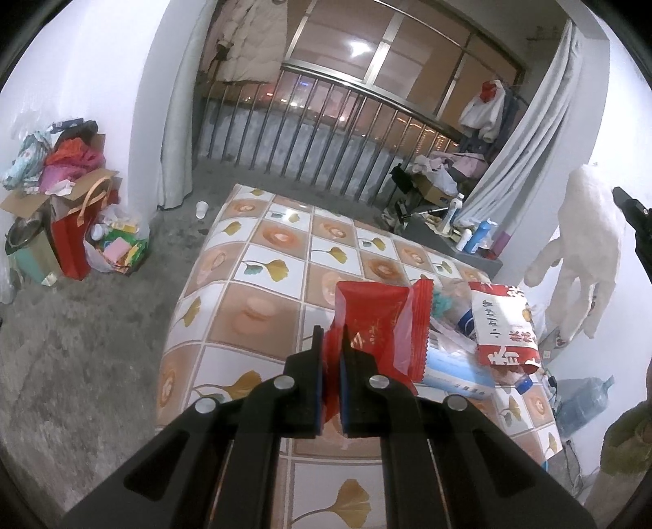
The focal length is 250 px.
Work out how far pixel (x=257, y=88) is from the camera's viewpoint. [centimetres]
164.4 cm
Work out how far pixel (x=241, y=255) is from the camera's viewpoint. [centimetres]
34.8 cm
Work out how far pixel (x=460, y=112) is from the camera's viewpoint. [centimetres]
180.1 cm
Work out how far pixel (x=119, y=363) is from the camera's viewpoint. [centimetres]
51.4 cm
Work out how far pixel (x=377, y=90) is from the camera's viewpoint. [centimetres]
170.1 cm
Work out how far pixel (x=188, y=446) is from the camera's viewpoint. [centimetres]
4.6 cm
